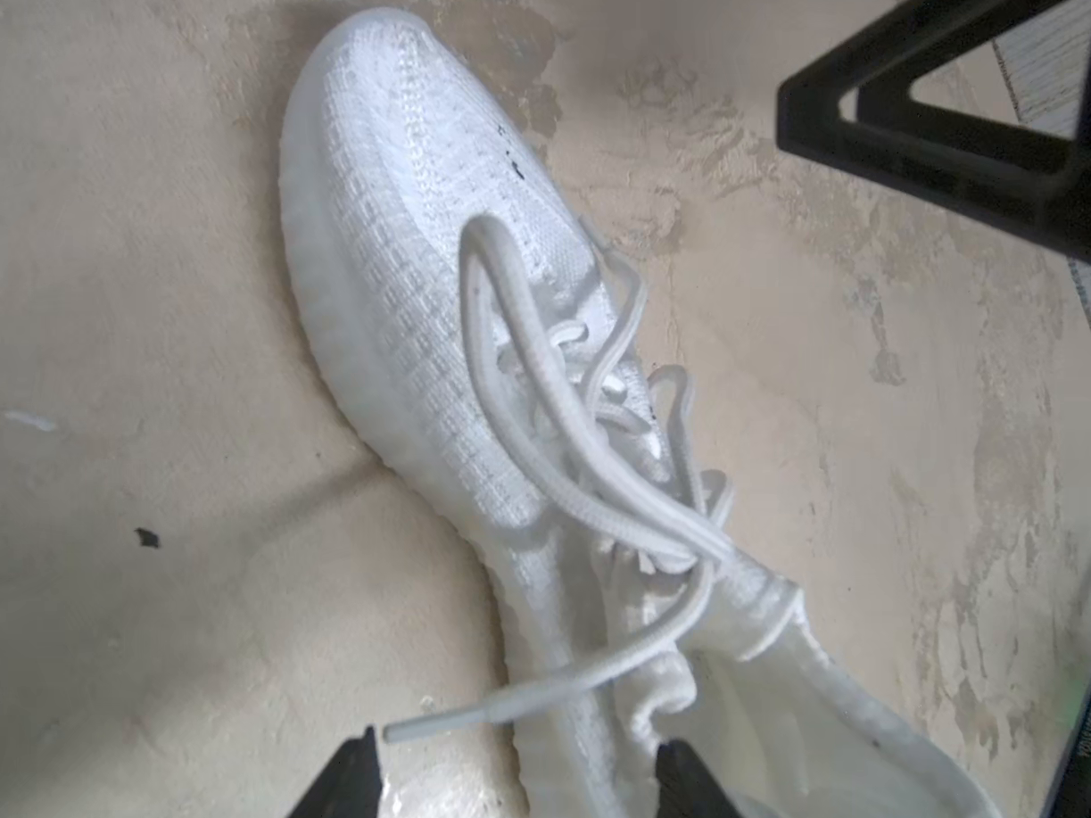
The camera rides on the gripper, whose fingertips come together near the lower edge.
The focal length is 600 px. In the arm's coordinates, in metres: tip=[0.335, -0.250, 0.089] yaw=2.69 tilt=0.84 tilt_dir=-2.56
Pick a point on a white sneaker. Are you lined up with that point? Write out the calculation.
White sneaker: pixel (434, 234)
Spot straight below the gripper: (369, 701)
Error right in the picture ≈ -0.002 m
Error up in the picture ≈ 0.106 m
Picture right, in the arm's axes = (cos(yaw), sin(yaw)) = (cos(2.69), sin(2.69)) = (-0.900, 0.436)
Picture up, in the arm's axes = (-sin(yaw), cos(yaw)) = (-0.436, -0.900)
Move = error right × picture right + error up × picture up = -0.002 × (-0.900, 0.436) + 0.106 × (-0.436, -0.900) = (-0.044, -0.096) m
Goal = tip + move = (0.335, -0.250) + (-0.044, -0.096) = (0.291, -0.346) m
Distance to move = √((-0.044)² + (-0.096)²) = 0.106 m
Lined up (within 0.02 m)? 0.106 ≥ 0.02, so no
